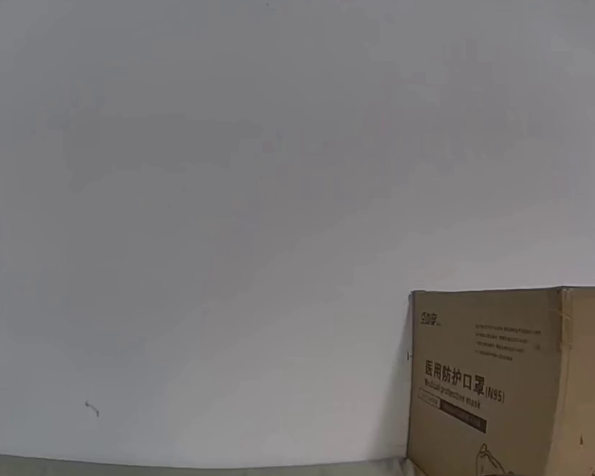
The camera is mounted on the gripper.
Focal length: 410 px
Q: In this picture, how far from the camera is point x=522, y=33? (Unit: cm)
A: Approximately 138.7 centimetres.
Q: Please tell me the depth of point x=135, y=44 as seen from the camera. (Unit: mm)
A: Maybe 1145 millimetres.
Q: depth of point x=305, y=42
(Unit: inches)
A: Roughly 48.6 inches.
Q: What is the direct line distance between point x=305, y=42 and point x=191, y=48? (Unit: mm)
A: Best guess: 359 millimetres.
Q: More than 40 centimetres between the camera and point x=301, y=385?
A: yes
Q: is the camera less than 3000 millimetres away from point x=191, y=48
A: yes
